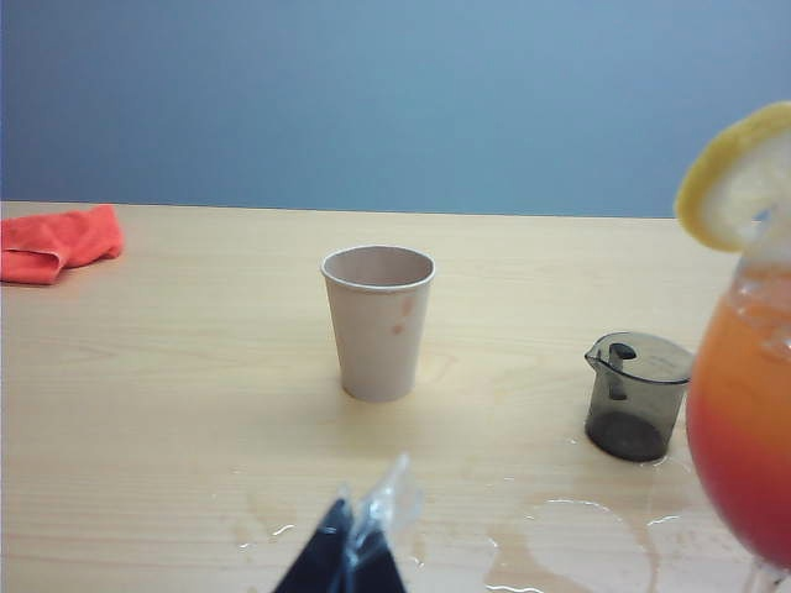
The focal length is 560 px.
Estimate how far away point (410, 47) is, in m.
0.696
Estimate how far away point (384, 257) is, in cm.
40.6
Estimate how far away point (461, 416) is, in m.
0.380
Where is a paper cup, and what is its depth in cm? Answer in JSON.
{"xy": [380, 321], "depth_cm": 35.6}
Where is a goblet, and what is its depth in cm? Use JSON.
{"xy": [747, 434], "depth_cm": 14.5}
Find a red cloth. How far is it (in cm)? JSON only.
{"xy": [56, 242], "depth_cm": 57.0}
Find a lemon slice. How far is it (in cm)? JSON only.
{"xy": [737, 179], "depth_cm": 14.8}
